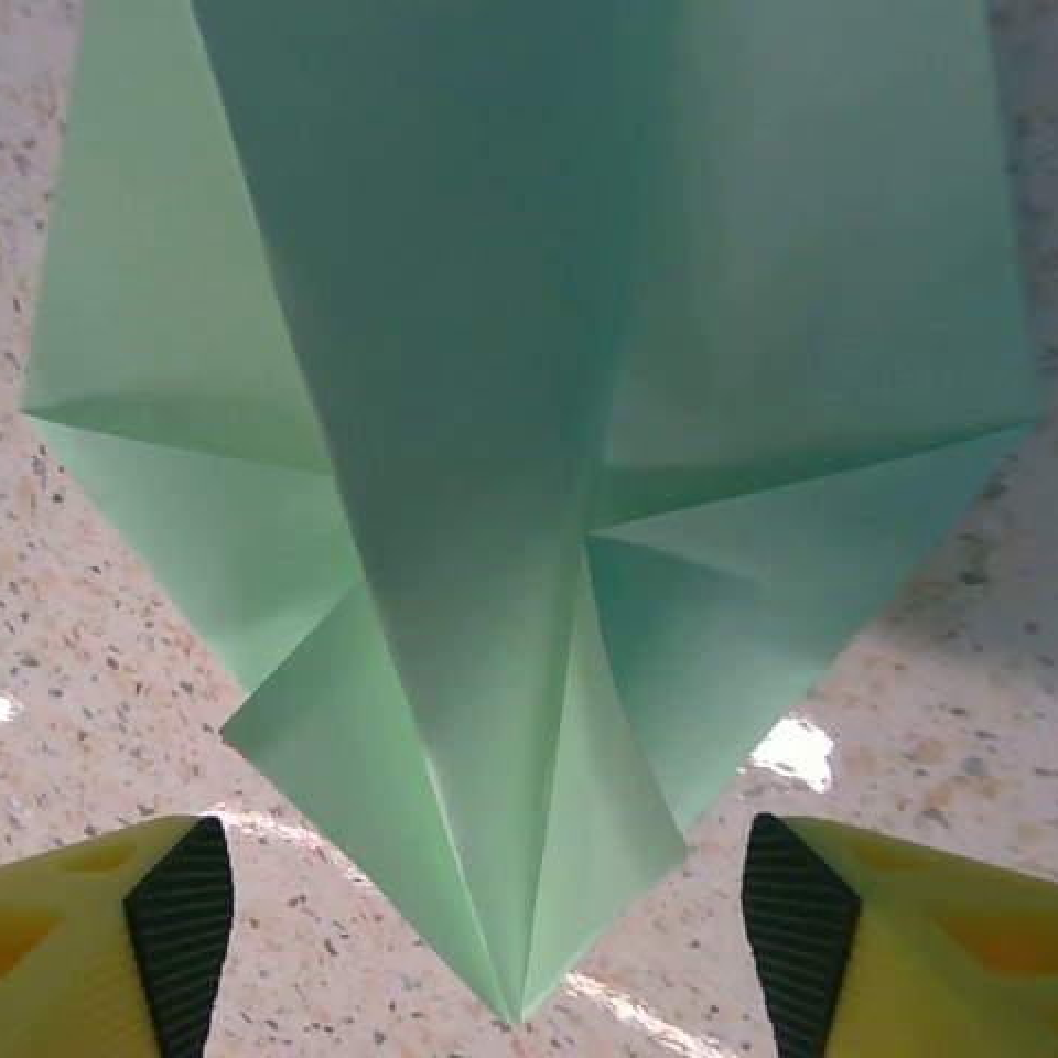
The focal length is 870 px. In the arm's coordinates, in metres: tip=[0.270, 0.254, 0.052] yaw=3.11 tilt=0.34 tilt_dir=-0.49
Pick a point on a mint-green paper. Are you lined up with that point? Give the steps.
Mint-green paper: at (679, 428)
Going straight down, the gripper lands at: (552, 720)
Error right in the image ~ 0.015 m
Error up in the image ~ 0.040 m
Image right, in the arm's axes = (cos(yaw), sin(yaw)) = (cos(3.11), sin(3.11)) = (-1.000, 0.032)
Image up, in the arm's axes = (-sin(yaw), cos(yaw)) = (-0.032, -1.000)
Move = error right * image right + error up * image up = 0.015 * (-1.000, 0.032) + 0.040 * (-0.032, -1.000) = (-0.016, -0.040) m
Target = tip + move = (0.270, 0.254) + (-0.016, -0.040) = (0.254, 0.214) m
Distance to move = sqrt((-0.016)**2 + (-0.040)**2) = 0.043 m
Lined up (within 0.02 m)? 0.043 >= 0.02, so no
